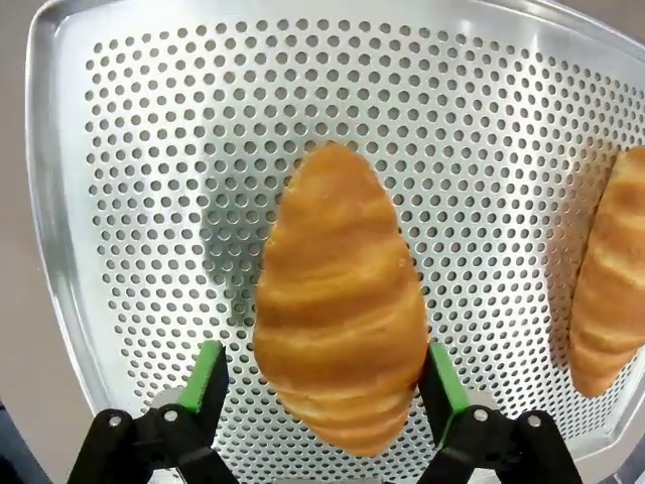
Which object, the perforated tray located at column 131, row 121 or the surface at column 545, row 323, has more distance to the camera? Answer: surface at column 545, row 323
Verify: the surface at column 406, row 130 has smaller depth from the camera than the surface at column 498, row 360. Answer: yes
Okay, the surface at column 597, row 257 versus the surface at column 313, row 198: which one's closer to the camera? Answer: surface at column 313, row 198
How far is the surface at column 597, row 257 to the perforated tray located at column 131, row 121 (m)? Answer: 0.222
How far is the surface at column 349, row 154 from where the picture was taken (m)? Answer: 0.122
